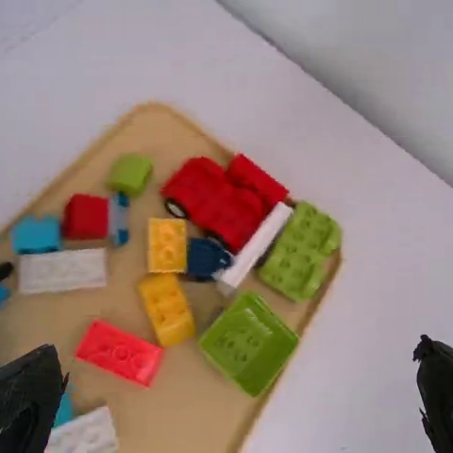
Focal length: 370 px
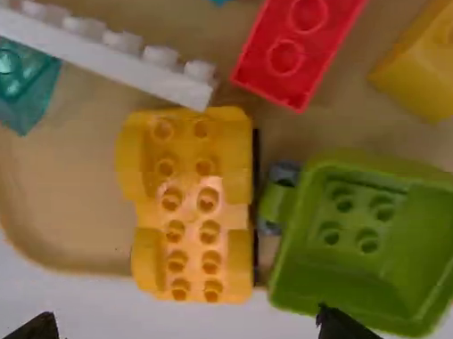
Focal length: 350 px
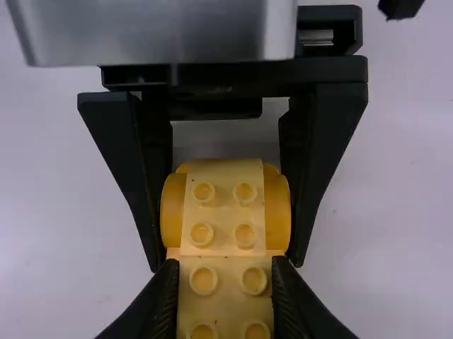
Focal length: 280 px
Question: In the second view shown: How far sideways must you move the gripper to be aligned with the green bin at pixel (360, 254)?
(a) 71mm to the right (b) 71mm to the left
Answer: (a) 71mm to the right

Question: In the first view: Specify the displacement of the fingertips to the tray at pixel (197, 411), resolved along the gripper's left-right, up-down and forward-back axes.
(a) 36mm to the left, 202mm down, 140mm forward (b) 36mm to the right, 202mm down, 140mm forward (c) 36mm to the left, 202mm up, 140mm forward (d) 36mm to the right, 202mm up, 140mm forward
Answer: (a) 36mm to the left, 202mm down, 140mm forward

